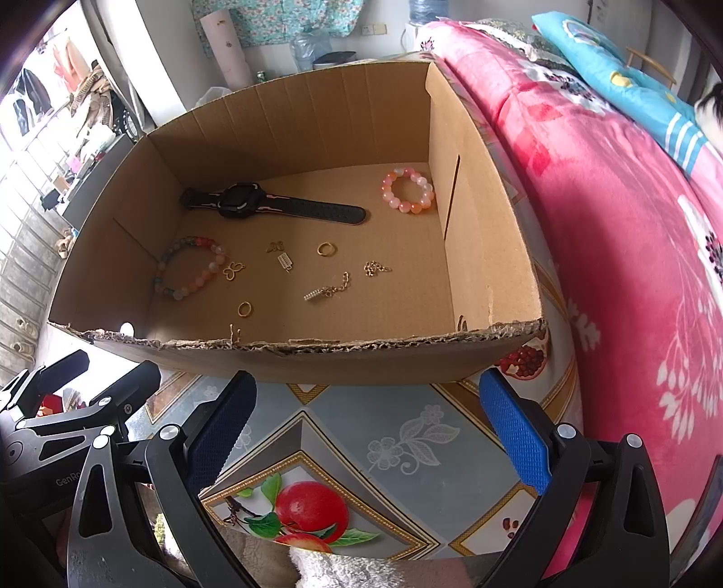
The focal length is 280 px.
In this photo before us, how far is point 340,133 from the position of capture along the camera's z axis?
22.9cm

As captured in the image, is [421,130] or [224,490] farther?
[421,130]

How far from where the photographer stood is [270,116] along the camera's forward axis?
20.6cm

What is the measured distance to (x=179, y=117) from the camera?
0.186 m

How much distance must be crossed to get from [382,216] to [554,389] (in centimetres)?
19.5

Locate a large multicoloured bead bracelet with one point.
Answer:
[190, 267]

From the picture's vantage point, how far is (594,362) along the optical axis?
184 millimetres

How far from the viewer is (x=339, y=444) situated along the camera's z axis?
6.40 inches

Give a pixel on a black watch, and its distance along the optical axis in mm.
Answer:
(244,201), 244 mm

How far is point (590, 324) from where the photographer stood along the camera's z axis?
0.640ft

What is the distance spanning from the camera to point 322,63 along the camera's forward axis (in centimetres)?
119.8

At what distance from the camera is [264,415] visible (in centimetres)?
17.5

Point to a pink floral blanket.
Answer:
(633, 226)

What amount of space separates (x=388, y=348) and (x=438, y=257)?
151mm

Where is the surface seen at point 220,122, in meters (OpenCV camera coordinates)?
(-0.146, -0.171, 0.202)

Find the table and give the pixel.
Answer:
(407, 443)

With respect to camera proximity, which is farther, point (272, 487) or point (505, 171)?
point (505, 171)

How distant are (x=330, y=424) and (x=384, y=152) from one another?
0.804ft

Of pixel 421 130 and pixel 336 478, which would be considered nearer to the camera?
pixel 336 478

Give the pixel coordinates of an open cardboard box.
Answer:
(362, 362)

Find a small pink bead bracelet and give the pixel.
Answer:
(409,190)

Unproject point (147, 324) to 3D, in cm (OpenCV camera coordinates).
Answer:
(-22.5, 2.7, 21.5)

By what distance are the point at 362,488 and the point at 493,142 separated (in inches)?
14.61
